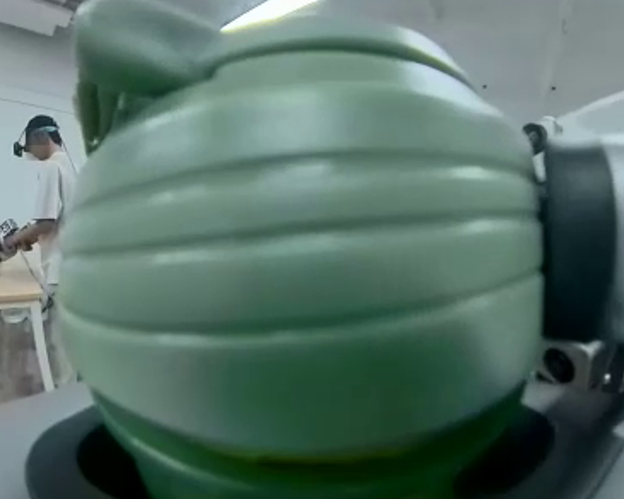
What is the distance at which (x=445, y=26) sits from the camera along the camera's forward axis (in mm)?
2279

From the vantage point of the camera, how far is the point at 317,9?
2.299 metres

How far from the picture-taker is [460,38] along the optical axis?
2.401 m

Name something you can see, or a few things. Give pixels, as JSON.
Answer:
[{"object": "lid", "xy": [300, 270]}]

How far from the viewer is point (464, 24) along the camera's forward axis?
2.171 m
